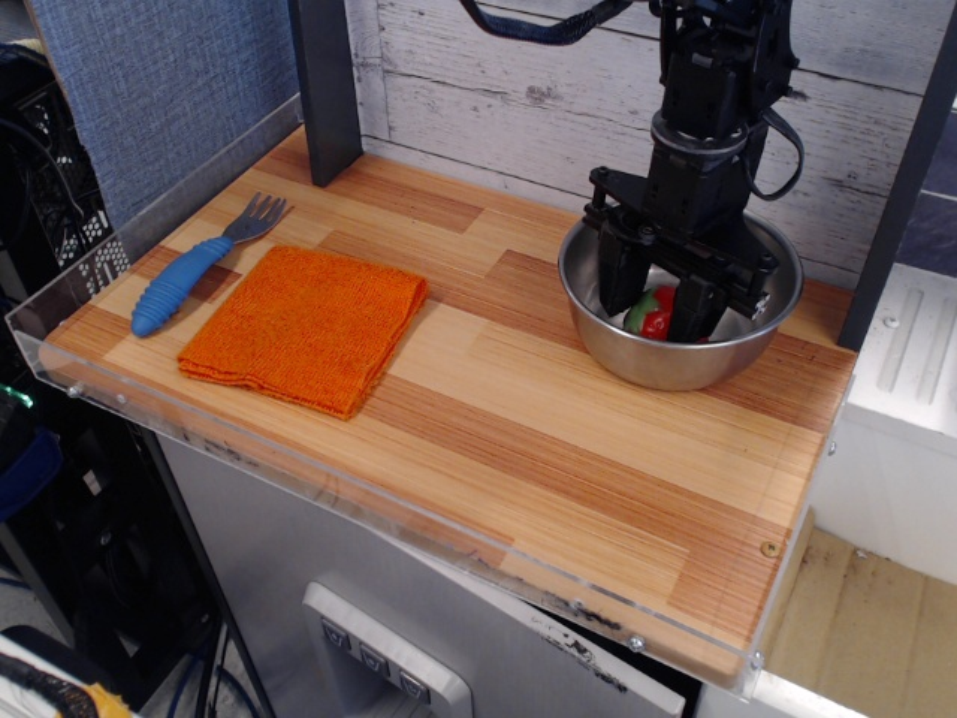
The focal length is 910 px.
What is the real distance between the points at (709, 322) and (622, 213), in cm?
6.8
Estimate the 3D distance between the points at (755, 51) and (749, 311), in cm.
11.3
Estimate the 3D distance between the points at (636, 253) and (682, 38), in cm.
10.6
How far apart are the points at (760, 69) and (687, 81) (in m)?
0.030
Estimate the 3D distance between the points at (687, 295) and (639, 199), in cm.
5.0
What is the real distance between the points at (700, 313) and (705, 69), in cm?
10.9
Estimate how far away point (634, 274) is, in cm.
45.6
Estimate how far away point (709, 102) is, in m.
0.363
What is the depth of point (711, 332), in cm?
44.4
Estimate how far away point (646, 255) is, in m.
0.434
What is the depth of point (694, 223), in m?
0.397
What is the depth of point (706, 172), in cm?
38.0
